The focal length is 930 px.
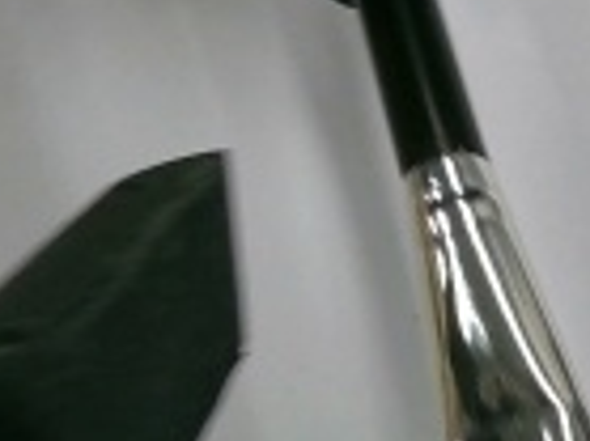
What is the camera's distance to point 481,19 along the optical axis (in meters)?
0.19

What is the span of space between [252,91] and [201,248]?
10.5 cm

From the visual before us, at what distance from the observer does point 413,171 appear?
11.6cm

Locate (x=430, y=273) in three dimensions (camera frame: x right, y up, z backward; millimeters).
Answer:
(17, -6, -111)

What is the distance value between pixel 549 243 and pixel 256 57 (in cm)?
7.0

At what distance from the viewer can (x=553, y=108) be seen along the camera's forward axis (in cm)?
18.1

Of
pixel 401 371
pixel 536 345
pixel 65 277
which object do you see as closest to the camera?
pixel 65 277

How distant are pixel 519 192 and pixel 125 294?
116 mm

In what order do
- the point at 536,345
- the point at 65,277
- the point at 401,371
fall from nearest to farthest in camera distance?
the point at 65,277, the point at 536,345, the point at 401,371

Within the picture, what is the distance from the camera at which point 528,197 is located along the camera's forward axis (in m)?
0.18

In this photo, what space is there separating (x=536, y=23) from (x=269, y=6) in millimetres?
56

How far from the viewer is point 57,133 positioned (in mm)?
197

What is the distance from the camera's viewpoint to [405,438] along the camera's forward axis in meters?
0.17

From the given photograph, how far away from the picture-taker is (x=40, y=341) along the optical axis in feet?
0.23

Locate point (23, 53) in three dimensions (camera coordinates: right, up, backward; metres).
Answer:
(-0.053, 0.034, -0.201)

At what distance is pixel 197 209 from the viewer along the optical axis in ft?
0.29

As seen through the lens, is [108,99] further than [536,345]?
Yes

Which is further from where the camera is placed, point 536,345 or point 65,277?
point 536,345

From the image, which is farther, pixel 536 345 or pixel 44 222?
pixel 44 222

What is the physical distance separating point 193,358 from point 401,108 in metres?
0.05

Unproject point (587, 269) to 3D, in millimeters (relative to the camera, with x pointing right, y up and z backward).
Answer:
(57, -10, -174)

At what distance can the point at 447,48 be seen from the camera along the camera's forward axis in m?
0.12

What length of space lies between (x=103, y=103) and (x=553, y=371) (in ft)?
0.40
